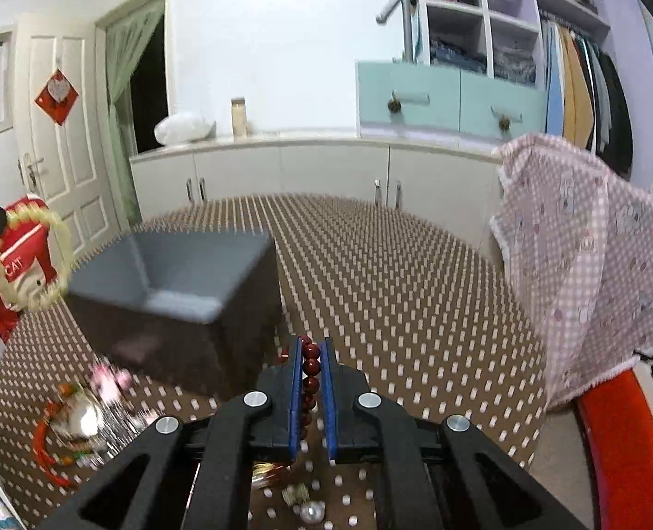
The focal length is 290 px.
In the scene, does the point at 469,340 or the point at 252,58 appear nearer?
the point at 469,340

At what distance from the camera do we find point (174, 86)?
4.157 ft

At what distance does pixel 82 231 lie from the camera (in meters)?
1.44

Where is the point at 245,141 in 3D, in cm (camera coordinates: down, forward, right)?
(-46.4, 96.8, -29.3)

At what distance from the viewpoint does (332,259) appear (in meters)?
0.30

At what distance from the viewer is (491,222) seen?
87.8 cm

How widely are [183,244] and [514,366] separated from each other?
0.25 meters

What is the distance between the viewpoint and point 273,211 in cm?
42.5

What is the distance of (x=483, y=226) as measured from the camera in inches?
35.91

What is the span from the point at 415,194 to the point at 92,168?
2.12 metres

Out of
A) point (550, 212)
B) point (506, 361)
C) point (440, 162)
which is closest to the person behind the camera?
point (506, 361)

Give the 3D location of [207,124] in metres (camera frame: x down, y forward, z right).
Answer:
(-0.752, 1.293, -0.616)

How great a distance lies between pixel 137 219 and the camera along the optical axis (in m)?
2.08

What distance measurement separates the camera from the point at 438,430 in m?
0.07

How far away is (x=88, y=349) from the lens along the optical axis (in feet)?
0.56

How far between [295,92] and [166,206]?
2.682 feet

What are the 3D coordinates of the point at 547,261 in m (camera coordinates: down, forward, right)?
(-0.016, 0.620, 0.613)

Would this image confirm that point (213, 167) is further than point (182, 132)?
No

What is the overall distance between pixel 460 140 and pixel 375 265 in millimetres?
864

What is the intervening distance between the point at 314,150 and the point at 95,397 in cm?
92.1

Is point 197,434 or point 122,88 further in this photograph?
point 122,88

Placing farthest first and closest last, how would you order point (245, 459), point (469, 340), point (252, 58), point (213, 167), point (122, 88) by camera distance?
point (122, 88) → point (252, 58) → point (213, 167) → point (469, 340) → point (245, 459)

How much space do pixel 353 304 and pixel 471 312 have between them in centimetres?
10.0
